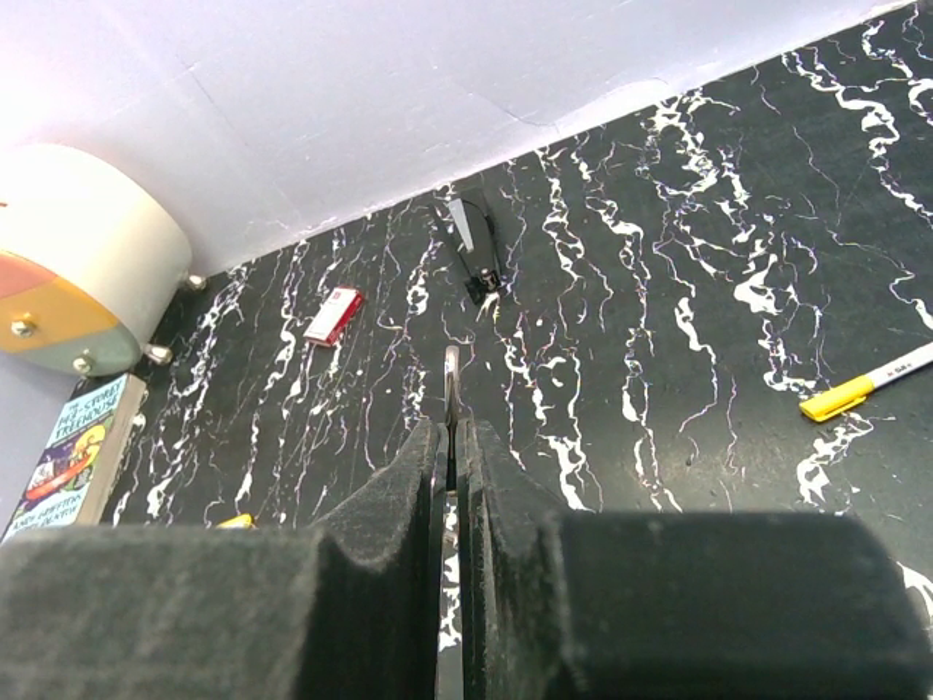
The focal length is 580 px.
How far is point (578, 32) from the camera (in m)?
0.582
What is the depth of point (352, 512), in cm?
8.4
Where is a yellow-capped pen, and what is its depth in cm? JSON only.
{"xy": [827, 404], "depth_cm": 35.8}
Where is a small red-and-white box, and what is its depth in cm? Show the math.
Position in the image: (344, 299)
Opposite edges: (315, 343), (352, 289)
Apparent size = √((352 - 315)² + (343 - 289)²) = 65 px
True size ≈ 7.3 cm
Distance = focal length · true size / apparent size = 580 · 7.3 / 65 = 65.1 cm
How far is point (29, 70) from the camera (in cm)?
62.6
